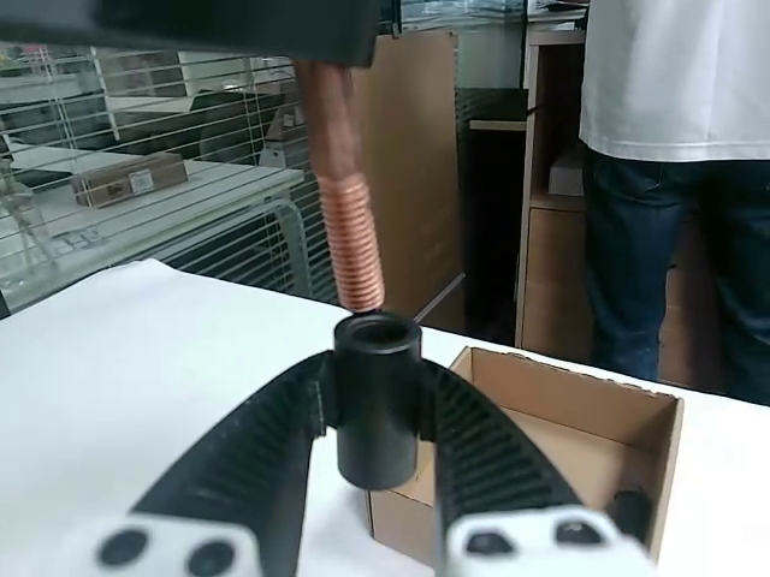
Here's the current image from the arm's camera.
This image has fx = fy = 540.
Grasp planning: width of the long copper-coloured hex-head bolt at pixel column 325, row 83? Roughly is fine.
1 centimeter.

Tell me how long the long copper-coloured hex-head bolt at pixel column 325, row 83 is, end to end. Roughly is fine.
6 centimeters.

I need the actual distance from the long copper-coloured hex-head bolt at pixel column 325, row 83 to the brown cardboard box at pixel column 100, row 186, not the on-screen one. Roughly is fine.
110 centimeters.

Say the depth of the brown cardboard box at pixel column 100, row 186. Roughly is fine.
105 centimeters.

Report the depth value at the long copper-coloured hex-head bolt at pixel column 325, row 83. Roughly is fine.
10 centimeters.

